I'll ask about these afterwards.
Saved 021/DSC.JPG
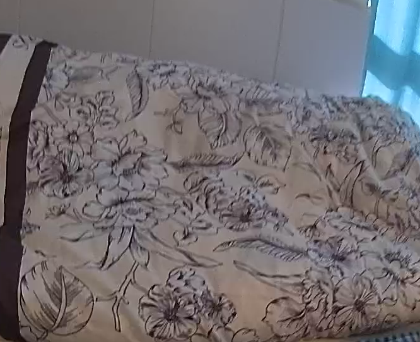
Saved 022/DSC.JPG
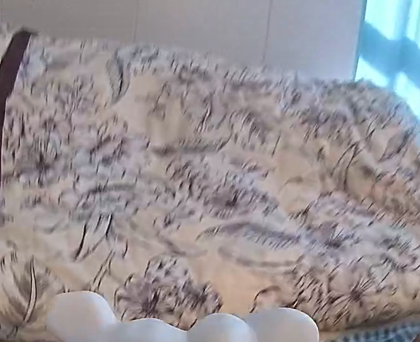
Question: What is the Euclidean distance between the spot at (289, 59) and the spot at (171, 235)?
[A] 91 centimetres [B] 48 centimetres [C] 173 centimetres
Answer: A

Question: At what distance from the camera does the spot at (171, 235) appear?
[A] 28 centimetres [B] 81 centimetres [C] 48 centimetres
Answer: C

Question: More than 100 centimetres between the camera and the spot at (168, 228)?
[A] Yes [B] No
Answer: B

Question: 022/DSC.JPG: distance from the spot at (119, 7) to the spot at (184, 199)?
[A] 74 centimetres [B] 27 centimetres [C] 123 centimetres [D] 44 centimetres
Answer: A

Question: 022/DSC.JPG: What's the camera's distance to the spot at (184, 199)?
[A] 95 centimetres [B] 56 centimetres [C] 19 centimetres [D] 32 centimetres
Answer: B

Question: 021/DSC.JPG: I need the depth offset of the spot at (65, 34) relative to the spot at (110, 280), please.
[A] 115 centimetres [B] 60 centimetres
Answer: B

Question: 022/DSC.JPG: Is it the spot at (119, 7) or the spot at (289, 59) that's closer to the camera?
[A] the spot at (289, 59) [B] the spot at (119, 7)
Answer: B

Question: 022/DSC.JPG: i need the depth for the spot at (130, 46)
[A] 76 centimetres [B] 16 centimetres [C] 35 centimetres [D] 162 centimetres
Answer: A

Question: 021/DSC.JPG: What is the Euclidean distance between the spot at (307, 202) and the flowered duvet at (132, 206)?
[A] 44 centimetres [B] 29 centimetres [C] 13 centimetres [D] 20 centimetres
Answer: B

